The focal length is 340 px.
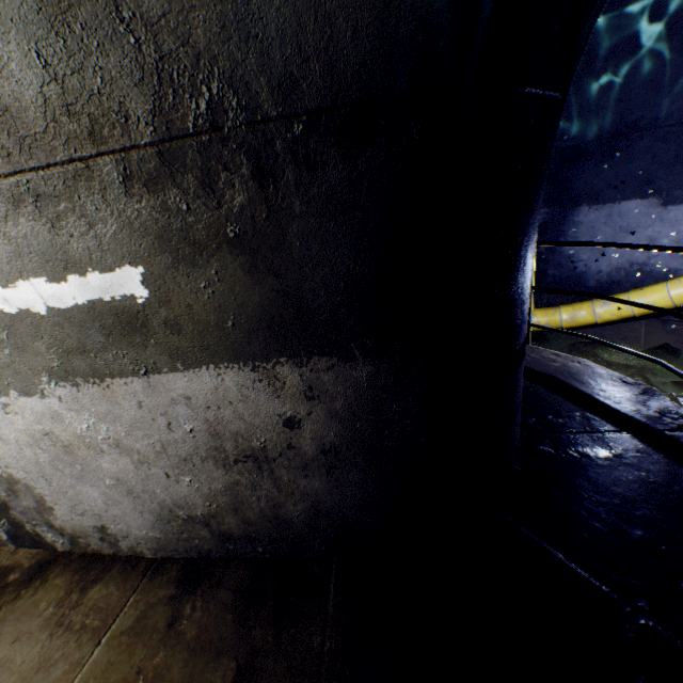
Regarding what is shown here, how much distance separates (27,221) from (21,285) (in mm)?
318

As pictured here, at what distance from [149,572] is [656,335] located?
23.0 ft

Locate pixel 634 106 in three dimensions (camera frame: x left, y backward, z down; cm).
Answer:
(-409, -477, -329)

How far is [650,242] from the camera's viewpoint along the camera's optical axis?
17.5ft

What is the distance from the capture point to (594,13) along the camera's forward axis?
4.77ft

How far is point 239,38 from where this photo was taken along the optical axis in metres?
0.98

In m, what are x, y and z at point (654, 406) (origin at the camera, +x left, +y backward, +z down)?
(-2.62, -2.85, 0.54)

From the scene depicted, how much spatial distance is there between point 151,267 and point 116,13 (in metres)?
0.78

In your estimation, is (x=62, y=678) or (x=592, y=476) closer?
(x=62, y=678)

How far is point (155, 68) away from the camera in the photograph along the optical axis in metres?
1.03

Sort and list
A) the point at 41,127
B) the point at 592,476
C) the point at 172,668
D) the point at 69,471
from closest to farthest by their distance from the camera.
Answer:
1. the point at 41,127
2. the point at 172,668
3. the point at 69,471
4. the point at 592,476

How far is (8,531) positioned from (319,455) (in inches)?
99.2

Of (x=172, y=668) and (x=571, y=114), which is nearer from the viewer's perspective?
(x=172, y=668)

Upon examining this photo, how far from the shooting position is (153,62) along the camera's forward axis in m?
1.02

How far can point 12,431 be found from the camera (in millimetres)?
1980

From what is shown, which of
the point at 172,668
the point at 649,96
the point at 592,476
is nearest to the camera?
the point at 172,668

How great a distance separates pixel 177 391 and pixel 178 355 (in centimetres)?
21

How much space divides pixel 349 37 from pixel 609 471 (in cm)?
286

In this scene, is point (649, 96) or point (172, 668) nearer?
point (172, 668)

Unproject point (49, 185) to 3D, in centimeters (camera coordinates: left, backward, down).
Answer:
(108, -126, -58)

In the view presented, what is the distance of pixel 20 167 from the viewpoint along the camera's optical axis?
4.05 feet

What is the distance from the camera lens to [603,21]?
4199mm

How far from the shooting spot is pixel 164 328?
1.54m
